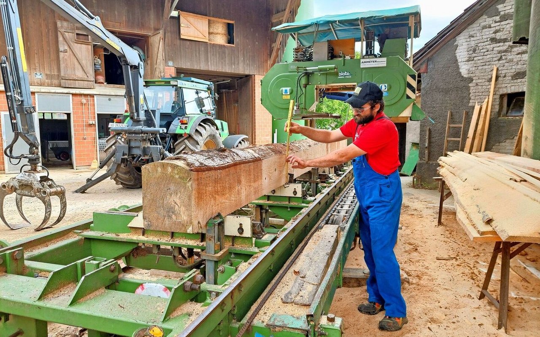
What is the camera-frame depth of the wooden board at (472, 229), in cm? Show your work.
Opposite edges: (454, 206), (501, 241)
Physical size across the line of sight ≈ 39.5 cm
Apparent size = √((501 - 454)² + (241 - 206)²) = 59 px
Focal length ≈ 370 px
Distance from the camera = focal length × physical size / apparent size = 370 × 39.5 / 59 = 247.7 cm
